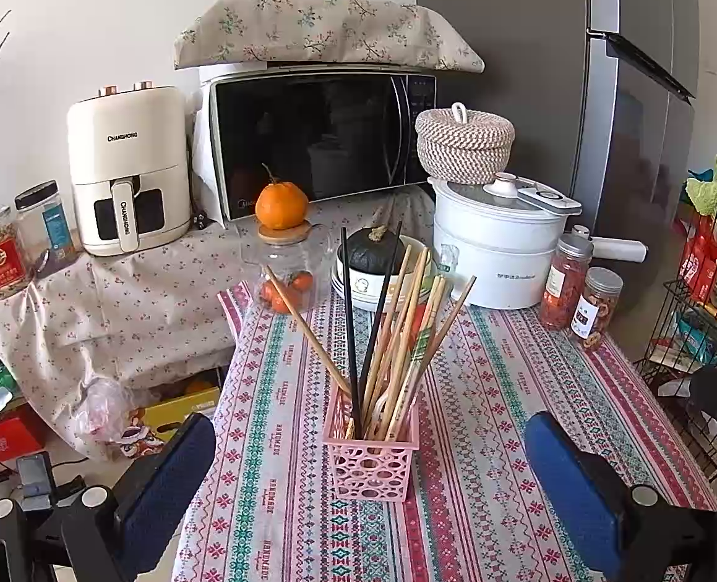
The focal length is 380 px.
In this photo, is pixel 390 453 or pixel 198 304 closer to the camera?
pixel 390 453

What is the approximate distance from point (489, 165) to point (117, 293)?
0.672 metres

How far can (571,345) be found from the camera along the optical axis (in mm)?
519

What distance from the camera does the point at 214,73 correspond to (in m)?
0.531

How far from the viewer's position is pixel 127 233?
53.1 centimetres

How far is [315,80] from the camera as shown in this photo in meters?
0.583

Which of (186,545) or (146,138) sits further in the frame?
(146,138)

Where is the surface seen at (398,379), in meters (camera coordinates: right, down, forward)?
(0.034, 0.075, 0.314)

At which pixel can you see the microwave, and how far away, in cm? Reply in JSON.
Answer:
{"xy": [320, 139], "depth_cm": 64.9}

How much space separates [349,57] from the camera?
0.582 metres

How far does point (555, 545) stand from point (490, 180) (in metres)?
0.543

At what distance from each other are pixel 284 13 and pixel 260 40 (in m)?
0.069

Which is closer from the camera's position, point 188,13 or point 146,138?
point 146,138

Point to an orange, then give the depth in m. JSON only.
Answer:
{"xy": [281, 204], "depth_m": 0.540}

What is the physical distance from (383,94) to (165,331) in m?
0.610

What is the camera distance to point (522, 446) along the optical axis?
14.71 inches

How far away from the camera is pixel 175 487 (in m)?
0.079

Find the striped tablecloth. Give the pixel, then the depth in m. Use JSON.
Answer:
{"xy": [472, 556], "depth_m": 0.269}

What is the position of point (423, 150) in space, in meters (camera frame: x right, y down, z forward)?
(0.106, -0.235, 0.599)

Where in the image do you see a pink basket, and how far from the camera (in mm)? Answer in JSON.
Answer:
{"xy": [371, 459], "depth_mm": 294}

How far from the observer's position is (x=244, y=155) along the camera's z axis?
0.586 meters
